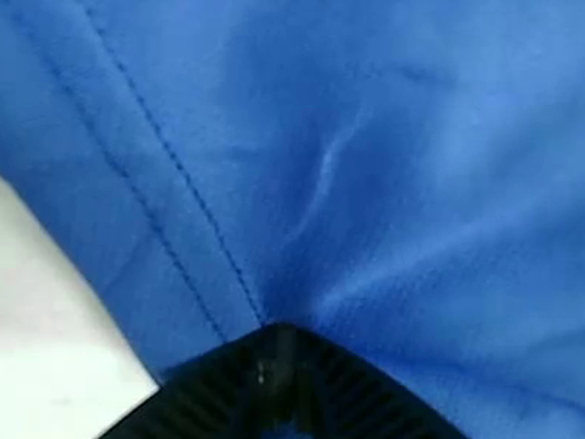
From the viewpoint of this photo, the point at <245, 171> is 4.1 inches away.
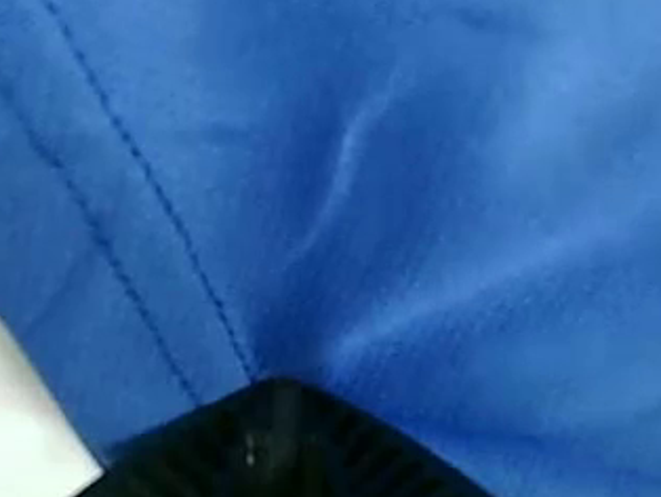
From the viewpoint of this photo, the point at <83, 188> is 4.0 inches away.
